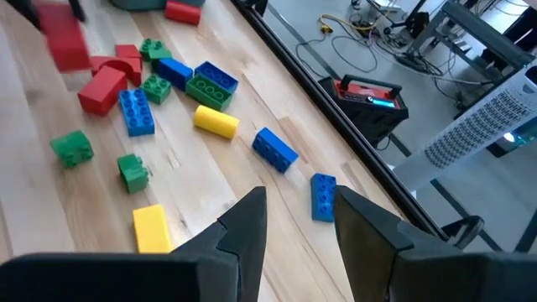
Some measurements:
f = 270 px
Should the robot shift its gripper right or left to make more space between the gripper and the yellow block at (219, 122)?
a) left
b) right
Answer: b
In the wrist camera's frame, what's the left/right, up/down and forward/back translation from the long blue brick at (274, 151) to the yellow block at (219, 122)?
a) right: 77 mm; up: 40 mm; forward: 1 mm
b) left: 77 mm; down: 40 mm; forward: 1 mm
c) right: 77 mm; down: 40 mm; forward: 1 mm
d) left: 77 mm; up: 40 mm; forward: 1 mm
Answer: d
